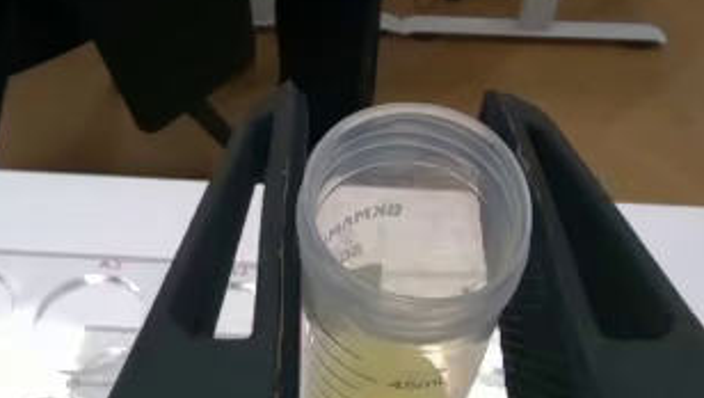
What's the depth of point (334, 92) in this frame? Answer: 1170mm
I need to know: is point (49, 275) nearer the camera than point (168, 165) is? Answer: Yes
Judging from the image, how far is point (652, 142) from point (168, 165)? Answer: 908mm
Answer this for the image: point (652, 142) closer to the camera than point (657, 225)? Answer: No
